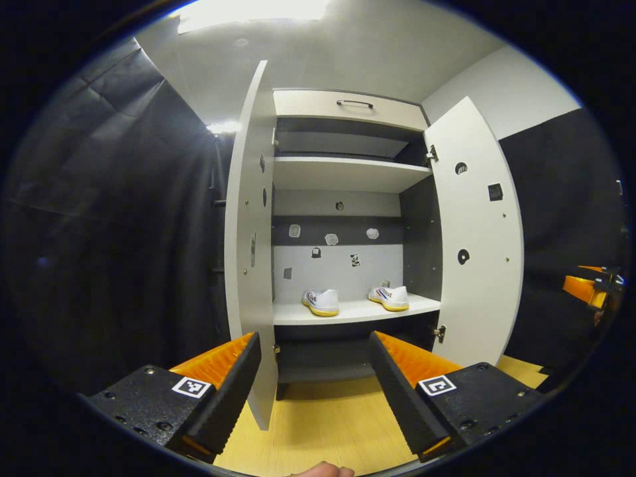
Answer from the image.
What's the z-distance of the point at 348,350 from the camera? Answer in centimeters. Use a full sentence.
The distance between the lens and the point at 348,350 is 59.2 cm.
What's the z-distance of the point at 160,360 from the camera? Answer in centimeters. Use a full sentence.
The distance between the lens and the point at 160,360 is 50.0 cm.
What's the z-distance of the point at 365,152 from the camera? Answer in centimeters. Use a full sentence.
The distance between the lens and the point at 365,152 is 77.3 cm.
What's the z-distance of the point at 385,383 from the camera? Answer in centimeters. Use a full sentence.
The distance between the lens and the point at 385,383 is 8.9 cm.
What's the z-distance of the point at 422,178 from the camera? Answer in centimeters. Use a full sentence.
The distance between the lens and the point at 422,178 is 63.7 cm.
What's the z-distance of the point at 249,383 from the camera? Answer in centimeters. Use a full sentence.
The distance between the lens and the point at 249,383 is 9.6 cm.
